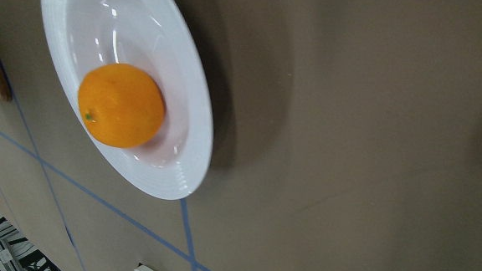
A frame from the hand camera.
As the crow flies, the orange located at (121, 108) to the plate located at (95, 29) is 8.8 cm.
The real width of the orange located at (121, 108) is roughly 6.8 cm.
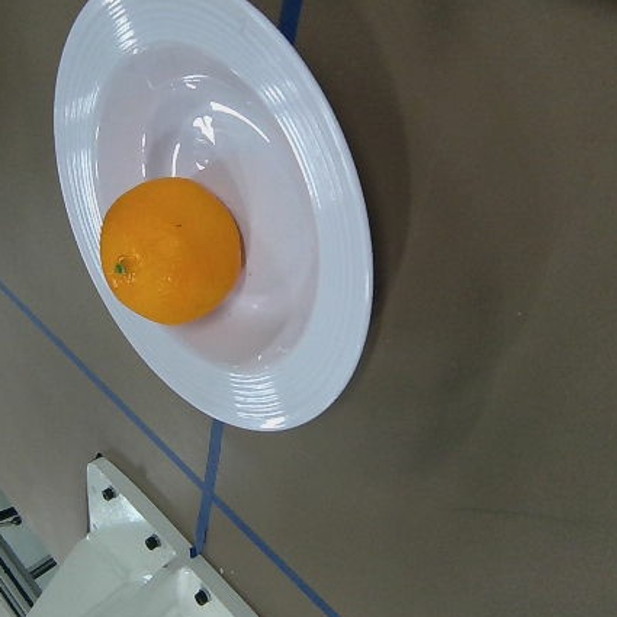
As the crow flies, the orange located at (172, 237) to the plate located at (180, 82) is 7.3 cm.
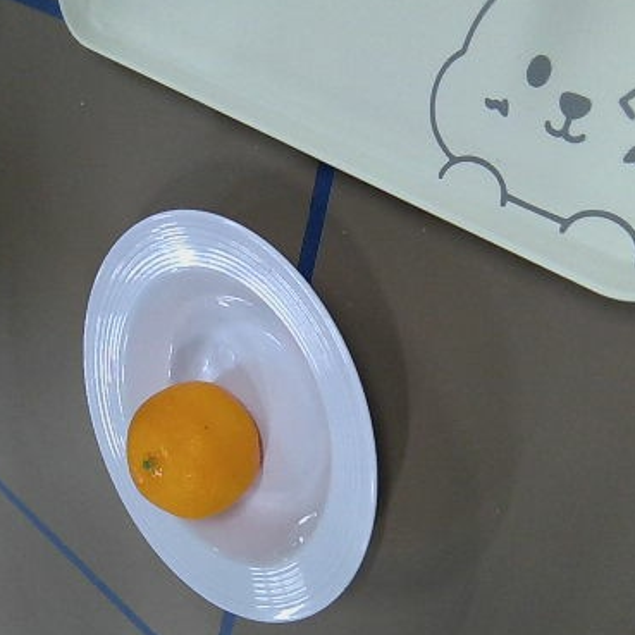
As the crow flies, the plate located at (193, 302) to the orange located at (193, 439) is 7.5 cm.
